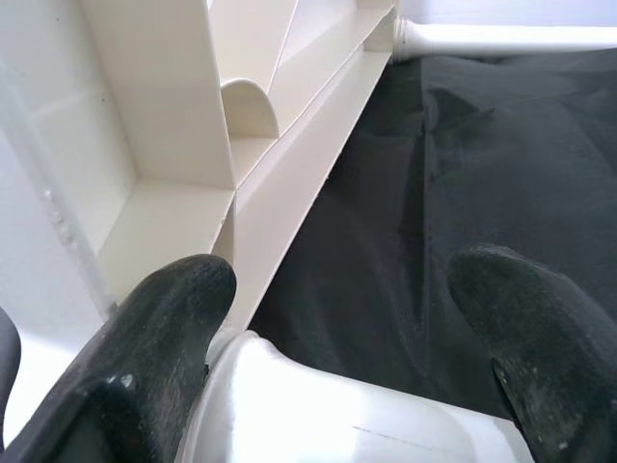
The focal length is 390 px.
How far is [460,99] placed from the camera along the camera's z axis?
0.358 meters

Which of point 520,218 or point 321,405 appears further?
point 520,218

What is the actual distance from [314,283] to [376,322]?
3.6 centimetres

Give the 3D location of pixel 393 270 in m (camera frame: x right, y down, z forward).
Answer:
(0.042, 0.022, 0.191)

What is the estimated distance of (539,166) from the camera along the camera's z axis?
0.256m

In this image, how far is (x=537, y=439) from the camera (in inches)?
2.66

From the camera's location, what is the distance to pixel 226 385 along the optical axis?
9.1 cm

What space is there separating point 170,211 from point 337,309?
8.8cm

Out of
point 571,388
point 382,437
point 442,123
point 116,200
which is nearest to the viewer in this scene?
point 571,388

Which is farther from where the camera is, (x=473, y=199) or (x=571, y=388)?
(x=473, y=199)

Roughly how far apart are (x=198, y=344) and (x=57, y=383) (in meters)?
0.025

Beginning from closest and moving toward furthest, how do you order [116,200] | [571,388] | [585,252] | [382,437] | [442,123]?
[571,388], [382,437], [116,200], [585,252], [442,123]

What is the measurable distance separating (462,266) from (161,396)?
72mm

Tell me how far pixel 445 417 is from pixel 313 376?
0.108ft

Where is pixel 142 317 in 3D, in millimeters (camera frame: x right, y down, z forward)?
(-28, 16, 65)

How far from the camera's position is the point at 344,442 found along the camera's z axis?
0.085 m

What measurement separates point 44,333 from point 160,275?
3.6cm

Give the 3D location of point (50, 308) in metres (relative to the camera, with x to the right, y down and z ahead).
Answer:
(-0.057, 0.018, 0.085)

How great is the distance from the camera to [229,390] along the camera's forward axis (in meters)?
0.091

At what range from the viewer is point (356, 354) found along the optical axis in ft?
0.511

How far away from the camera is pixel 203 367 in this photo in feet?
0.269

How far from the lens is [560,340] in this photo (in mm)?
63
